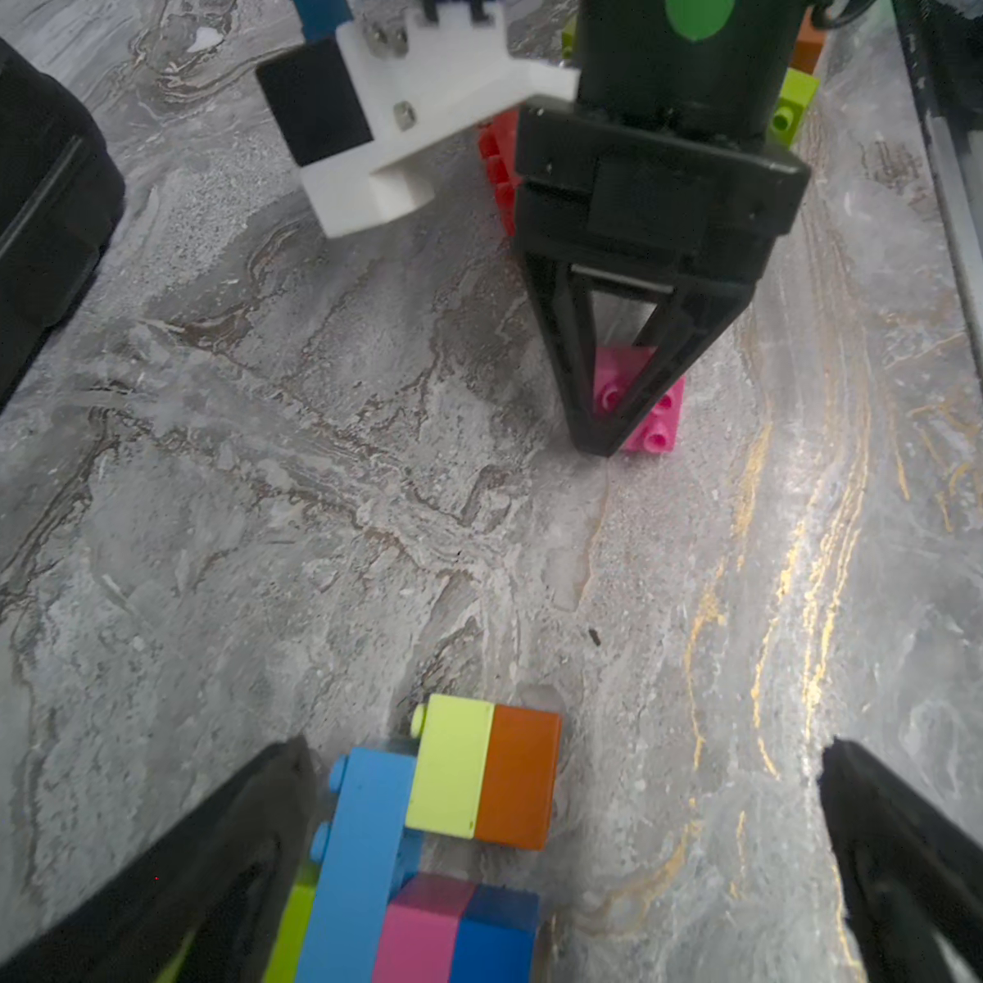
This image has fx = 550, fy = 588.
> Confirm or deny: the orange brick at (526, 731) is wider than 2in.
no
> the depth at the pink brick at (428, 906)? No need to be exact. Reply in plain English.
Roughly 6in from the viewpoint.
